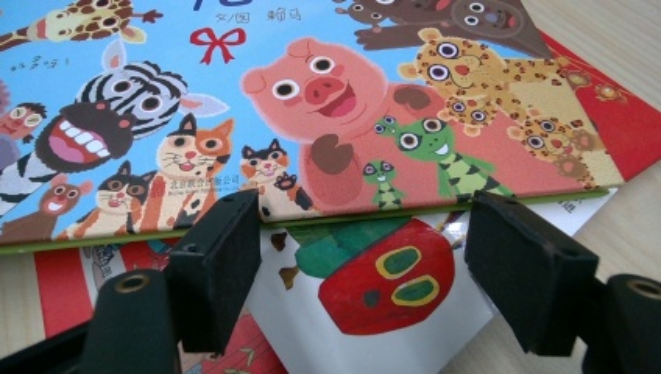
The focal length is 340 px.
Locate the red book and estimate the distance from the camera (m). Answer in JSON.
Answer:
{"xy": [639, 123], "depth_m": 0.141}

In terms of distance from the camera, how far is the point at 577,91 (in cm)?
15.1

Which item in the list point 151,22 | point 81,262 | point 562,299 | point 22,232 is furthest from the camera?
point 151,22

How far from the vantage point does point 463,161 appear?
0.099m

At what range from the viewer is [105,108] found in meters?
0.110

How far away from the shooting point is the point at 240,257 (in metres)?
0.076

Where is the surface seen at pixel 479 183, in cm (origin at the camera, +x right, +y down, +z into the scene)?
(4.3, -0.1, 9.6)

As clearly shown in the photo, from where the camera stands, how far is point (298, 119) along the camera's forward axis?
106 mm

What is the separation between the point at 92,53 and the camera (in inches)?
5.02

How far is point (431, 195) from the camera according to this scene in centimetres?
9.4

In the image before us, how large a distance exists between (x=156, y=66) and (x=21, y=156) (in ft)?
0.167

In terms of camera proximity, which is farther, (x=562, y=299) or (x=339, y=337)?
(x=339, y=337)

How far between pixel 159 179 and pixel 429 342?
3.49 inches

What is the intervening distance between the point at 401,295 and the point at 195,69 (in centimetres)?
10.4

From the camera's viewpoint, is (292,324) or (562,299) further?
(292,324)

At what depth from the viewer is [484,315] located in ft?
0.315

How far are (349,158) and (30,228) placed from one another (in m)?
0.090

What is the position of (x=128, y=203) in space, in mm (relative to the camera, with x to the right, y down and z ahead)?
(-56, 4, 94)
